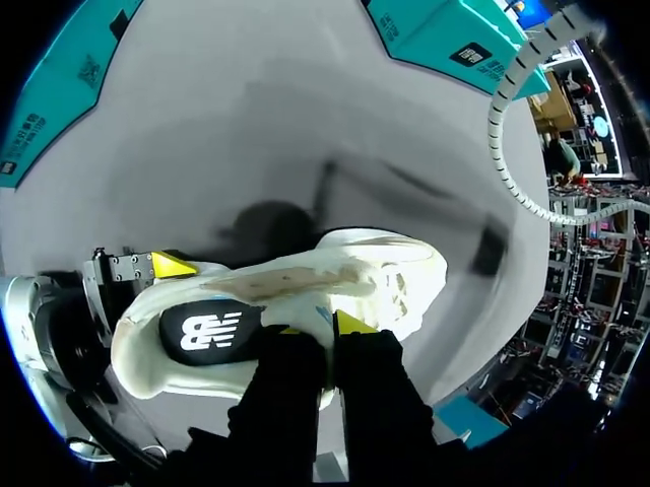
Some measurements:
### For the point at 228,96 and the point at 394,164, whose distance to the camera is larger?
Options: the point at 394,164 | the point at 228,96
the point at 394,164

### Which is at less depth: the point at 177,82 or the point at 462,344?
Options: the point at 177,82 | the point at 462,344
the point at 177,82

### Along the viewing direction, how far away is the point at 421,188?
Options: 11.1 cm | 50.7 cm | 108.3 cm | 23.7 cm
23.7 cm

### Say the depth of the point at 441,67.
Options: 179.8 cm | 44.7 cm | 89.6 cm | 22.3 cm
22.3 cm

### What is the distance between the point at 462,344 and the point at 421,188, measured point to point?
Options: 81.9 cm | 137.9 cm | 28.8 cm | 48.6 cm
28.8 cm

### Depth estimate for the point at 336,179, please.
Options: 20.6 cm | 9.5 cm
20.6 cm

